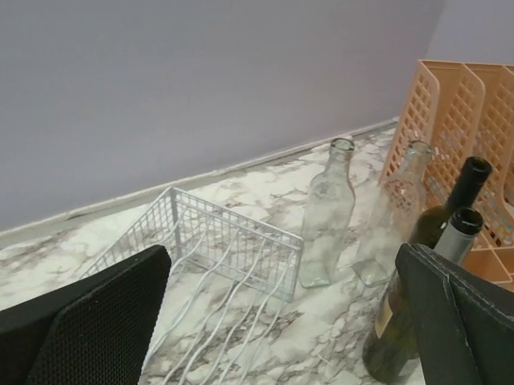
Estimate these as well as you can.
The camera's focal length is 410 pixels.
Input: How much space is there between your fingertips and the label at (385, 312) (millimeters)? Roughly is fine. Format: JSON
Output: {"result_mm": 360}
Input: how much further does the gripper need to advance to be level with the dark labelled bottle at (390, 343)
(in millimeters) Roughly is fine. Format: JSON
Output: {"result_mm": 101}
Input: On which side, left or right, of the fingers is the dark labelled bottle at (390, 343)? Format: JSON
Output: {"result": "right"}
